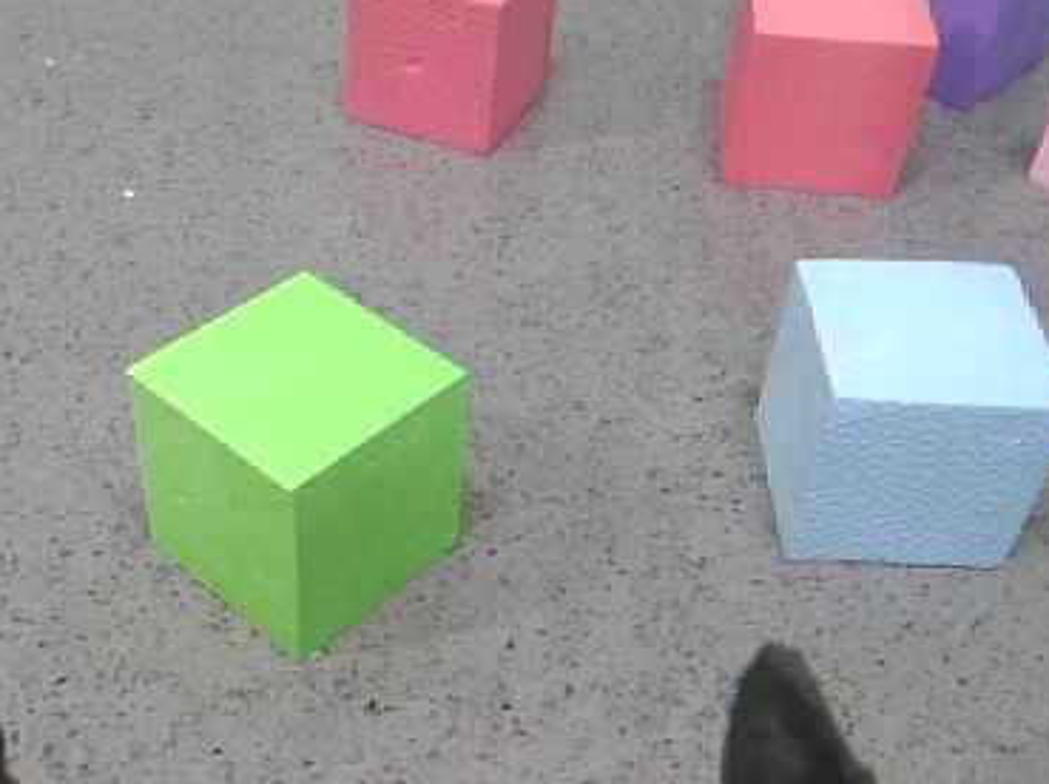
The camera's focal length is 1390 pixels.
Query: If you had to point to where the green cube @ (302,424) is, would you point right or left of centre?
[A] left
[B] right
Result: A
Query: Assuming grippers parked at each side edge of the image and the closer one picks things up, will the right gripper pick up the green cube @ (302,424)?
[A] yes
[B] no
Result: B
